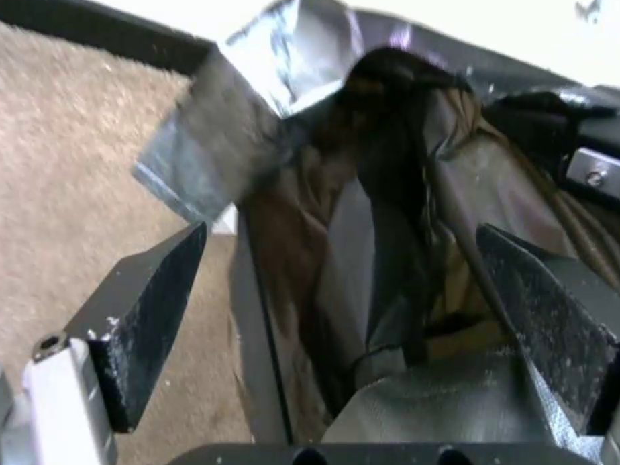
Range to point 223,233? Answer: 43.9 centimeters
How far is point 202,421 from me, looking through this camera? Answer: 35.3 centimeters
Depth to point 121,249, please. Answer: 37.9 centimeters
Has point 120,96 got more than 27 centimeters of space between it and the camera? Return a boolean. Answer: true
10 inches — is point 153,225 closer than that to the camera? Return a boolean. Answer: false
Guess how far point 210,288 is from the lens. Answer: 40.8 centimeters
